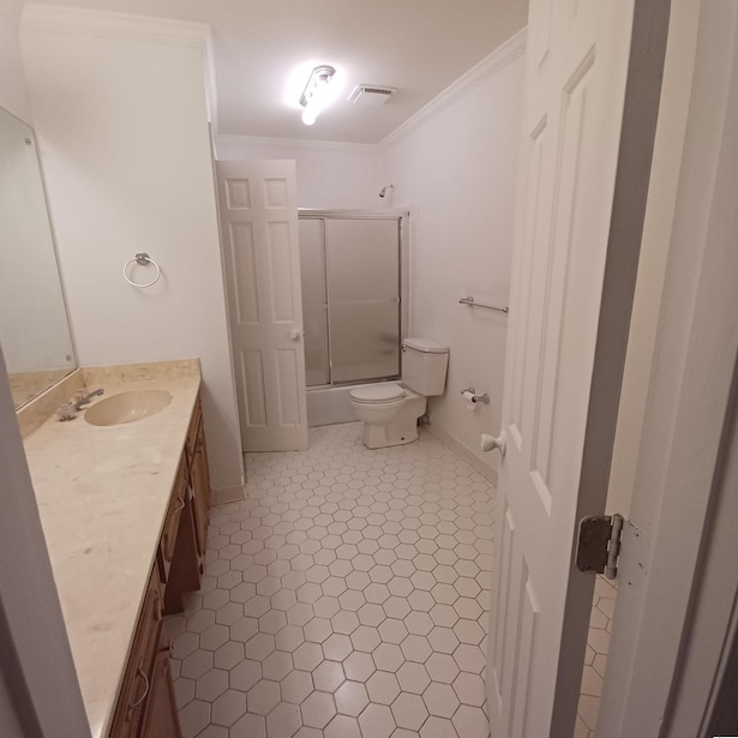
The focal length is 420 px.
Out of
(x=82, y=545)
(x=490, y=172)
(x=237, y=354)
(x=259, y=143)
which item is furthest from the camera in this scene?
(x=259, y=143)

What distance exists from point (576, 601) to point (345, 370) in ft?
10.8

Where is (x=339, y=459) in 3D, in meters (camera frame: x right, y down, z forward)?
(-0.22, 0.66, 3.09)

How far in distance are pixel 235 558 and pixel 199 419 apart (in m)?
0.72

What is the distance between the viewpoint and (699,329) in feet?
1.36

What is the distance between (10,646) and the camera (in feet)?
1.04

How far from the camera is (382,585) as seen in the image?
6.18ft

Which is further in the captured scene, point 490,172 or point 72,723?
point 490,172

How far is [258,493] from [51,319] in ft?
4.77

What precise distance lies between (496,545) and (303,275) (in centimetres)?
288

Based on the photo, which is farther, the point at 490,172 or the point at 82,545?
the point at 490,172

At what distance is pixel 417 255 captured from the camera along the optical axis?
11.6ft

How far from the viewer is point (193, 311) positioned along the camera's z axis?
2.26m

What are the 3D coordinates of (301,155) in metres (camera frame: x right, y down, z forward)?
(-0.61, -1.95, 3.86)

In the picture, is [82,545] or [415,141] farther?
[415,141]

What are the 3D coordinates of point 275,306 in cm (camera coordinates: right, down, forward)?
(-66, -44, 297)

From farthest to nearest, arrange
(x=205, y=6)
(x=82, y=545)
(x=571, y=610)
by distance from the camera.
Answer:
1. (x=205, y=6)
2. (x=82, y=545)
3. (x=571, y=610)

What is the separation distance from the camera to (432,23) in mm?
2011

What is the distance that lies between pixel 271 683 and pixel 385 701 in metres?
0.40

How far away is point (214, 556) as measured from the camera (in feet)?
6.88

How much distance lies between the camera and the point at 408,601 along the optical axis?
179cm

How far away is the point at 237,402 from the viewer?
286cm

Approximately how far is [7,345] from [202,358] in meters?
0.90
